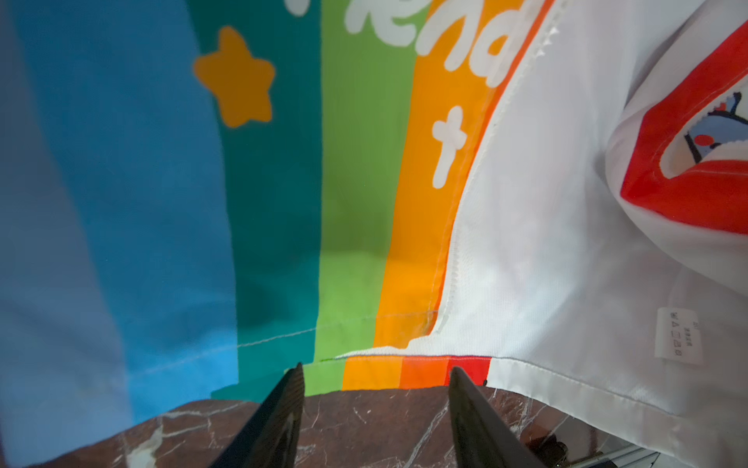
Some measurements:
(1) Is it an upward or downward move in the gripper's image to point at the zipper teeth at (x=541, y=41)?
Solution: Shift up, then it points at the zipper teeth at (x=541, y=41).
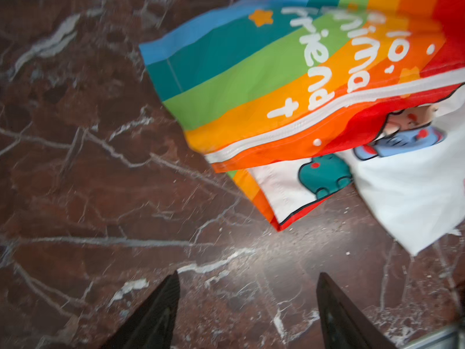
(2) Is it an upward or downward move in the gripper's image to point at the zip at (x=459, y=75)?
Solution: Shift up, then it points at the zip at (x=459, y=75).
